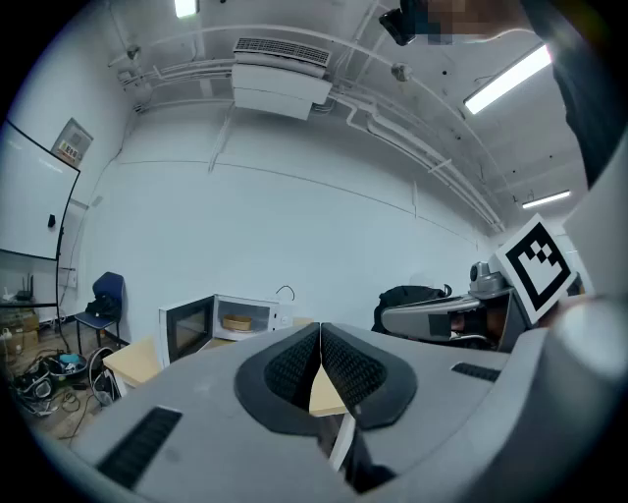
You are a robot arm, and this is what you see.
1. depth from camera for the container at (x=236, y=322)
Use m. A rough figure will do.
0.69
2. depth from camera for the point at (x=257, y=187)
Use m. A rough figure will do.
1.28
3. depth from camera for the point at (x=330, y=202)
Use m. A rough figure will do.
1.48
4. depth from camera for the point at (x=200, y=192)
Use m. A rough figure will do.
1.11
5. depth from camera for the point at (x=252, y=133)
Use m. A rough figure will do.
1.32
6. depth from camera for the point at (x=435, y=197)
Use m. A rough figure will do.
2.04
